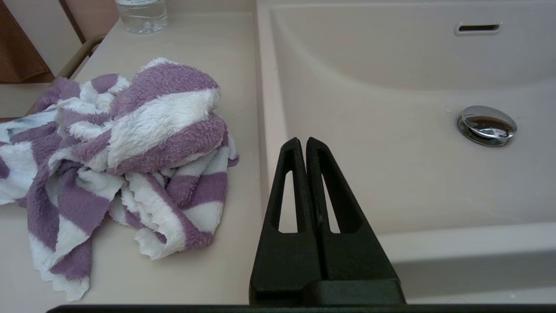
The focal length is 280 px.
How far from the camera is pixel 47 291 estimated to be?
0.570 feet

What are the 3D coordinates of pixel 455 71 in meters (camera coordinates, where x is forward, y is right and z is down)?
(0.433, 0.274, -0.139)

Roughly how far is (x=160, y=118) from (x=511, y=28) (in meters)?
0.500

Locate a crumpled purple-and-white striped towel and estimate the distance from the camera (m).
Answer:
(126, 148), 0.176 m

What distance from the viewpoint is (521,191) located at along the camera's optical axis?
31.5cm

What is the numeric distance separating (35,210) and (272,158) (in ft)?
0.544

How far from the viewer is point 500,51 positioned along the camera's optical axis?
0.421 m

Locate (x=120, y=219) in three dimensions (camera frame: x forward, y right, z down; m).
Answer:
(0.204, -0.115, 0.043)

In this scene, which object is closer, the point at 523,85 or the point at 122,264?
the point at 122,264

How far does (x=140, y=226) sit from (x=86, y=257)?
0.037m

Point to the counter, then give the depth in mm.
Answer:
[217,48], 408 mm

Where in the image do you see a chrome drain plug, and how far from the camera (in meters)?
(488, 125), 0.383 meters

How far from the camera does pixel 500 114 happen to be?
1.297 ft

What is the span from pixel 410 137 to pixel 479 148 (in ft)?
0.285

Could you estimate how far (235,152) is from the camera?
0.254m

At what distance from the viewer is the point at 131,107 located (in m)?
0.178

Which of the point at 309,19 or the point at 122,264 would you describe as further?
the point at 309,19

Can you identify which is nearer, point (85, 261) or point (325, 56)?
point (85, 261)

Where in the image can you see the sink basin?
(391, 143)

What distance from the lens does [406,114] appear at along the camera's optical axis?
0.407 meters

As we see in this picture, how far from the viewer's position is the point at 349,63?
418 mm
